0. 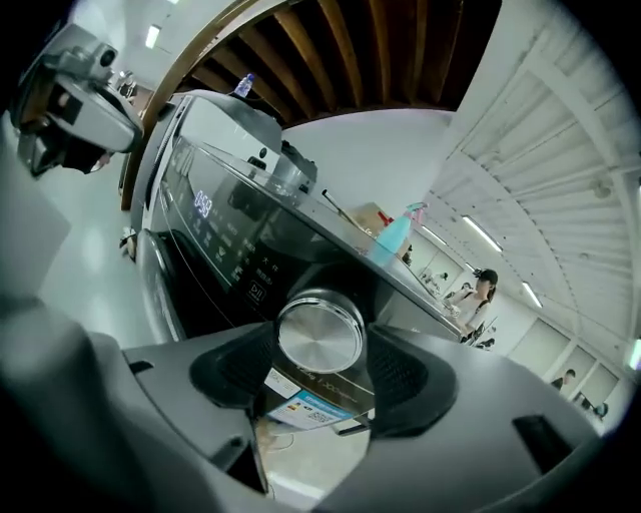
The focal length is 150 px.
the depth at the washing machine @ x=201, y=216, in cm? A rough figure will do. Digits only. 14
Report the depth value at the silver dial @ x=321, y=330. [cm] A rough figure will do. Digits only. 9
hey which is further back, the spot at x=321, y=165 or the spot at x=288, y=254 spot at x=321, y=165
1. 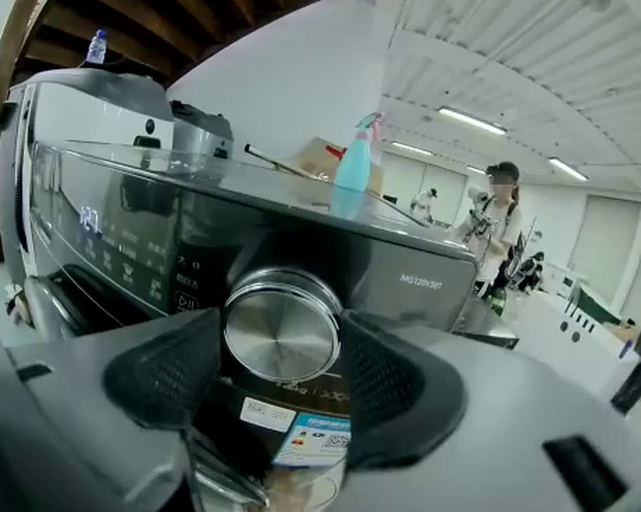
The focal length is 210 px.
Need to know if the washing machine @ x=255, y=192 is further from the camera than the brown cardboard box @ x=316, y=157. no
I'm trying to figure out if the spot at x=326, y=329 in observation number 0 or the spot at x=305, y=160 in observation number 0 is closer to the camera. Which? spot at x=326, y=329 in observation number 0
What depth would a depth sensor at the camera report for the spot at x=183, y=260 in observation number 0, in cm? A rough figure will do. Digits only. 16
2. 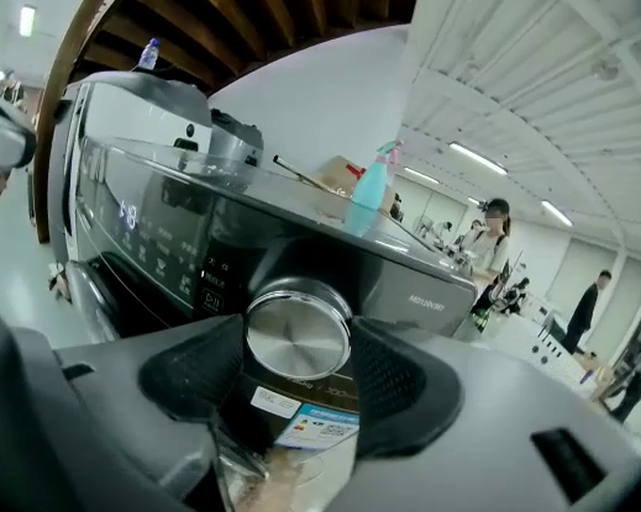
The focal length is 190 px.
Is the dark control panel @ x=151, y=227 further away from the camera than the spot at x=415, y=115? no
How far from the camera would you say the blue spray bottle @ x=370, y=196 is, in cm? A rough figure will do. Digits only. 48
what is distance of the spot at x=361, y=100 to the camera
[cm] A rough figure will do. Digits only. 123
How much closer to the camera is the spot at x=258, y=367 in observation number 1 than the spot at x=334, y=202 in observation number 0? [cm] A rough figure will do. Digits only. 71
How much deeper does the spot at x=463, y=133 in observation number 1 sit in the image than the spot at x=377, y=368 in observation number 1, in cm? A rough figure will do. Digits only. 359
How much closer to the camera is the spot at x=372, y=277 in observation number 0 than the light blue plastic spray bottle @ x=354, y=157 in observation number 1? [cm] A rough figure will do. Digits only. 37
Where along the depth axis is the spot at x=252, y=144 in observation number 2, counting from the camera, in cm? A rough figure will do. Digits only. 106
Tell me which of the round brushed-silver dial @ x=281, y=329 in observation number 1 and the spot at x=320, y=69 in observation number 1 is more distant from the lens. spot at x=320, y=69 in observation number 1
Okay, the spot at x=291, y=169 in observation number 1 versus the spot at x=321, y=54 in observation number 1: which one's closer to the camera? spot at x=291, y=169 in observation number 1
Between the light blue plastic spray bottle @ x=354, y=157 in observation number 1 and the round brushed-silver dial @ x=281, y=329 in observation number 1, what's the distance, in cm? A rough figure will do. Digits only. 46
